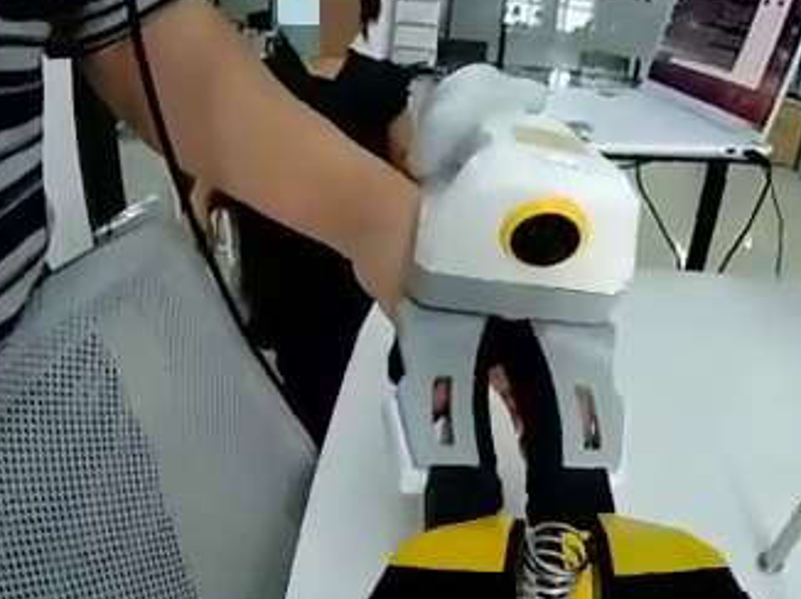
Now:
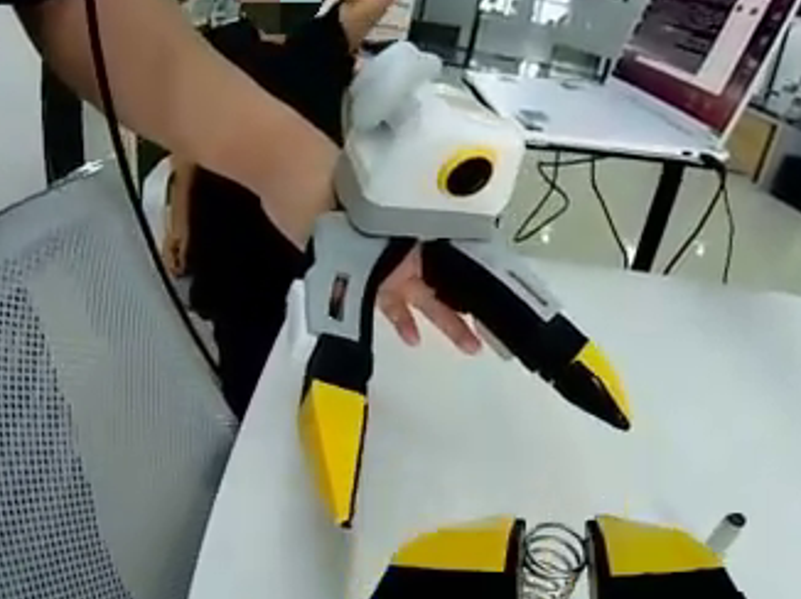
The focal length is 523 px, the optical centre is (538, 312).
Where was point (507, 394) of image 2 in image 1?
hidden
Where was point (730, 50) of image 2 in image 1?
[762, 43]
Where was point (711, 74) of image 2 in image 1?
[746, 70]
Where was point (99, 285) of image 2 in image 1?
[171, 327]
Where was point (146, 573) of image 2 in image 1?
out of view
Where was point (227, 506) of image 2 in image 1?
[311, 531]
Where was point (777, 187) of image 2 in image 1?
out of view
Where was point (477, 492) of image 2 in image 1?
hidden
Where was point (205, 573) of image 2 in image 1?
[293, 597]
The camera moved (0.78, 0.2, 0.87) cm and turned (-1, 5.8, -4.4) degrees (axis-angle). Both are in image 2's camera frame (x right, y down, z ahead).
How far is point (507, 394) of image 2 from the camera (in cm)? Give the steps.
Same point in image 1: hidden, so can't triangulate
Estimated depth ≈ 38.9 cm
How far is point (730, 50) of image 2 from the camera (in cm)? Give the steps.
Same point in image 1: (762, 43)
Lens distortion: too large to triangulate
Estimated depth ≈ 57.0 cm
